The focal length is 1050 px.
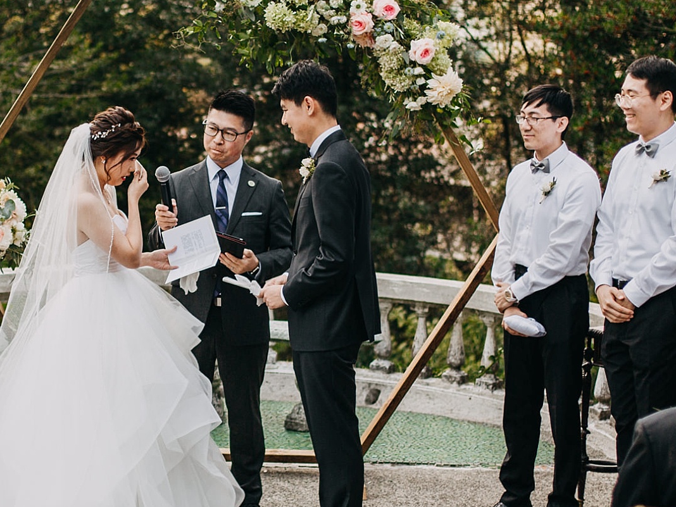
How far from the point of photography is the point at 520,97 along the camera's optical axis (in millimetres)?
15142

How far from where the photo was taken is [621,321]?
5.07 m

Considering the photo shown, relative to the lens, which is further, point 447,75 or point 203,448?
point 447,75

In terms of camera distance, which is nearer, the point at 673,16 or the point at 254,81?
the point at 673,16

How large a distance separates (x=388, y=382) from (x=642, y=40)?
6166mm

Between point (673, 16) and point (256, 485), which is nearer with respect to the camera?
point (256, 485)

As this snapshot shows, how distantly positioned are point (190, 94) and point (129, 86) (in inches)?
38.5

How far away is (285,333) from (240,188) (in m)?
3.15

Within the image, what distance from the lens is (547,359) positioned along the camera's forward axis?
17.3ft

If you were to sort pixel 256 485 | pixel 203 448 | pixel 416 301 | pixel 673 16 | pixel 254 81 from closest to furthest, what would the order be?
pixel 203 448
pixel 256 485
pixel 416 301
pixel 673 16
pixel 254 81

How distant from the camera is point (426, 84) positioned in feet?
17.6

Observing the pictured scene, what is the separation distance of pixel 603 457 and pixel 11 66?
11.4 m

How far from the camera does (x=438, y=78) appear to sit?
5.32 metres

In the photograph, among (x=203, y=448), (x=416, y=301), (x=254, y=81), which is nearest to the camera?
(x=203, y=448)

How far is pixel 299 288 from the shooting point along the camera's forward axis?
179 inches

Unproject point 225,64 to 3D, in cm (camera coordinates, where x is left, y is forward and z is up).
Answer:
(170, 1563, 285)

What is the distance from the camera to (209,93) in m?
16.2

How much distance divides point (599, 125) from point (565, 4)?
110 inches

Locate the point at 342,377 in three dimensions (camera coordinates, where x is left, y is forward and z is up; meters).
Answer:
(-0.02, 4.66, -0.55)

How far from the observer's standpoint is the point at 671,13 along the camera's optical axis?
11.7 metres

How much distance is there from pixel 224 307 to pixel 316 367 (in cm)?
85

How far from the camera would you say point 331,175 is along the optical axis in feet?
14.7

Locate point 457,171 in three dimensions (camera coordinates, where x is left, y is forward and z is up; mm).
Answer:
(-1782, 16101, 1246)
